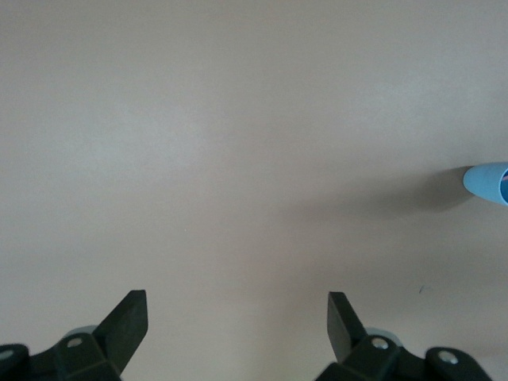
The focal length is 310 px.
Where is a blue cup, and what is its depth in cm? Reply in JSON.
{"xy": [486, 180], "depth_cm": 53.3}
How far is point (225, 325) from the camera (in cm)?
63.3
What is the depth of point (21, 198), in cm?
58.3
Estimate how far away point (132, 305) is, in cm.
13.6
